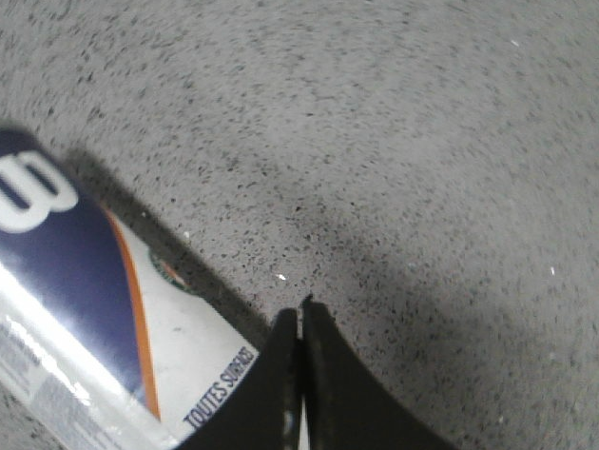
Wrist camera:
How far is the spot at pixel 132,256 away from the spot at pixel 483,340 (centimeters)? 17.9 centimeters or so.
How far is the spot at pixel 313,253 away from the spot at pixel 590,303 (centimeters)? 15.0 centimeters or so.
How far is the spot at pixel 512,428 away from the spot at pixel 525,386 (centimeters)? 2.2 centimeters or so.
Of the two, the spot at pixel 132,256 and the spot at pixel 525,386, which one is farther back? The spot at pixel 525,386, I'd say.
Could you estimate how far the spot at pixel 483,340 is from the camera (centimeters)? Somewhere near 24.6 centimeters.
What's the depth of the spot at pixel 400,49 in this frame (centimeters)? Depth: 26.6 centimeters.
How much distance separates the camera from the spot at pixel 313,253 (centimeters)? 24.5 centimeters or so.
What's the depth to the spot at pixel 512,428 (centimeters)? Somewhere near 24.1 centimeters.
